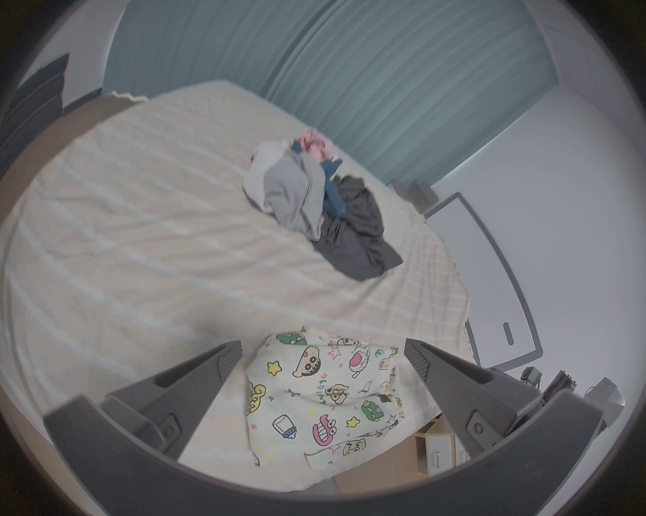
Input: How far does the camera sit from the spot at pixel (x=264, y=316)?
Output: 267 mm
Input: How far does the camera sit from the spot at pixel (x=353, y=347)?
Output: 293 mm
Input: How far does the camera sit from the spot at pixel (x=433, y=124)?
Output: 1092 mm
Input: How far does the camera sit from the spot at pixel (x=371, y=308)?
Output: 435 mm
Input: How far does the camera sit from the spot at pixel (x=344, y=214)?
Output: 447 mm
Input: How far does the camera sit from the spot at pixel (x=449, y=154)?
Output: 1323 mm
